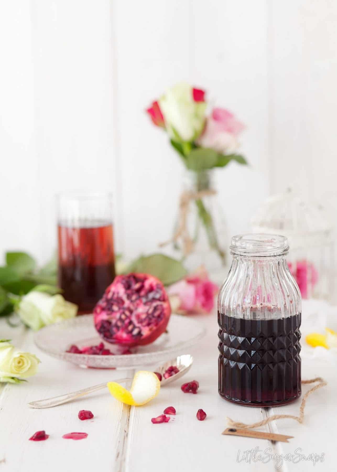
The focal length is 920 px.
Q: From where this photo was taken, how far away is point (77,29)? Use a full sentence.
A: Looking through the camera, point (77,29) is about 123.0 cm away.
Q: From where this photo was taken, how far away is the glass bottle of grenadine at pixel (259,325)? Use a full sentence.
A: Looking through the camera, the glass bottle of grenadine at pixel (259,325) is about 75.9 cm away.
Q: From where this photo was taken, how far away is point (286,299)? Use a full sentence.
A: Looking through the camera, point (286,299) is about 76.8 cm away.
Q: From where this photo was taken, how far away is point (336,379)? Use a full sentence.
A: Looking through the camera, point (336,379) is about 83.5 cm away.
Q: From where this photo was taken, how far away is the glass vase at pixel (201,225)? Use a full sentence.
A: Looking through the camera, the glass vase at pixel (201,225) is about 116.2 cm away.
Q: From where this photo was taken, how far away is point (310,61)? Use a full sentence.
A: Looking through the camera, point (310,61) is about 119.9 cm away.
